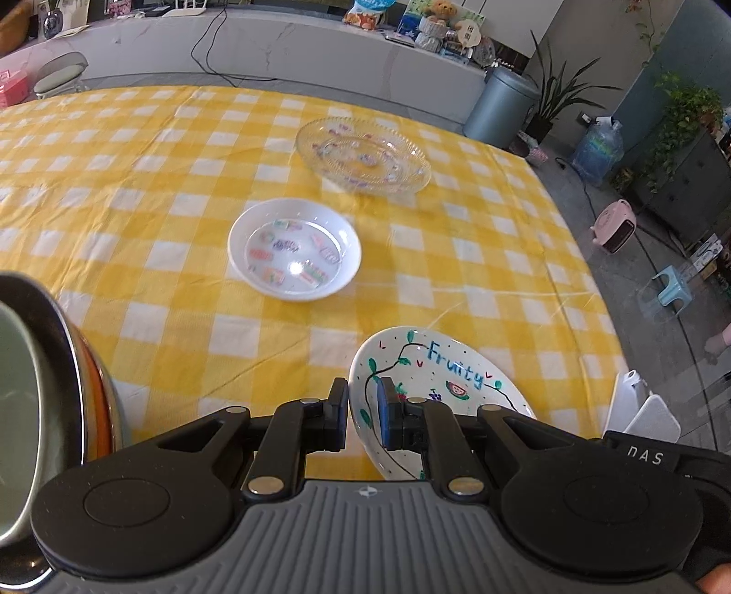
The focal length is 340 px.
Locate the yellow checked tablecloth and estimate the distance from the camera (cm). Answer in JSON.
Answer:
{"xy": [160, 192], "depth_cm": 24.4}

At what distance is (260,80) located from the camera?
4.076 ft

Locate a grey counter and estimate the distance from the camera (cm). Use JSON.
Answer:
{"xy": [273, 41], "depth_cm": 111.7}

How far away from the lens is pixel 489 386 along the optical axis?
0.194 meters

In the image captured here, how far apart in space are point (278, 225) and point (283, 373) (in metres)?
0.118

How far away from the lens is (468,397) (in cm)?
18.6

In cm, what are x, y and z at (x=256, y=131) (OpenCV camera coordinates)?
(-12.0, -19.1, 32.7)

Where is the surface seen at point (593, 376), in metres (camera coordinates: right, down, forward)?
(0.222, 0.070, 0.275)

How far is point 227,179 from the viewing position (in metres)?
0.273

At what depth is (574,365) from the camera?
272 millimetres

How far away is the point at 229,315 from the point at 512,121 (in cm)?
155.4

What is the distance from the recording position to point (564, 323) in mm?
299

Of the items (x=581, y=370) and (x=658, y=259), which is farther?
(x=658, y=259)

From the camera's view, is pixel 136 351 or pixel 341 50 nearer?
pixel 136 351

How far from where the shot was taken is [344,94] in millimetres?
1338

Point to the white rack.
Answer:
(653, 418)

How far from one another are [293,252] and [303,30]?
143.2cm

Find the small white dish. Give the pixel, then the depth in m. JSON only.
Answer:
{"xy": [294, 251], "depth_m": 0.246}

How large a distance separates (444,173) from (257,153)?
21.6cm

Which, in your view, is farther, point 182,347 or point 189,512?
point 182,347

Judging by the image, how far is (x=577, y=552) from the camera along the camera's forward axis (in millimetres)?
36

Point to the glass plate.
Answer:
(362, 155)
